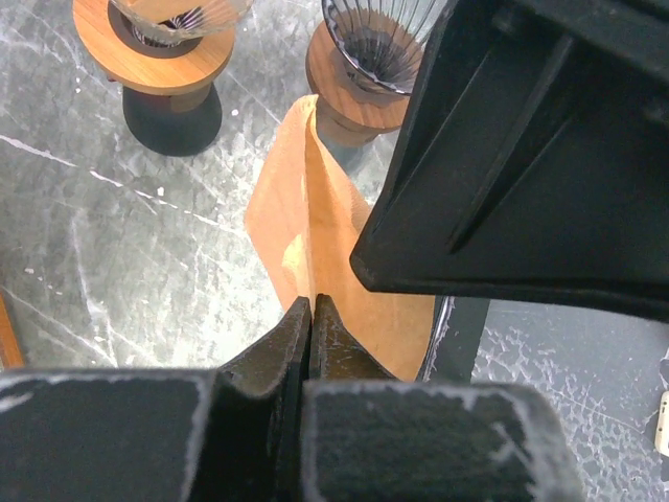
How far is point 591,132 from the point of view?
7.1 cm

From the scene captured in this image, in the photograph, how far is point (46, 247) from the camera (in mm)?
358

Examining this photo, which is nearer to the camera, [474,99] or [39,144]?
[474,99]

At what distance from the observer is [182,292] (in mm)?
385

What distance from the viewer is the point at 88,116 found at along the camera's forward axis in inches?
15.10

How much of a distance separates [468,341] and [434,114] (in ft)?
1.351

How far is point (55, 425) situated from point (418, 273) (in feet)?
0.277

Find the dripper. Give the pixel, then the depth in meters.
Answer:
(376, 43), 0.318 meters

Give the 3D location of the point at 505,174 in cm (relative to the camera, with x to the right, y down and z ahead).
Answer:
(3.4, -1.6, 8.0)

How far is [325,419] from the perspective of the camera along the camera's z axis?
30mm

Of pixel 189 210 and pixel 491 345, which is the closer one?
pixel 189 210

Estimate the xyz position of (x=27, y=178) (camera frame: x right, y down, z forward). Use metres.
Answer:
(-0.273, -0.067, 0.362)

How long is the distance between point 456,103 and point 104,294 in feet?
1.212

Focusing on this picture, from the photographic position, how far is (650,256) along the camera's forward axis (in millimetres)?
67

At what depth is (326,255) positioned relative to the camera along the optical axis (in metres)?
0.141

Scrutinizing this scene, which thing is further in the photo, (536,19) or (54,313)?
(54,313)

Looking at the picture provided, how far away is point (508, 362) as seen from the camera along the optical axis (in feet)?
1.540

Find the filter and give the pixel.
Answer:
(302, 209)

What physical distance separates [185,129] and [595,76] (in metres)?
0.355
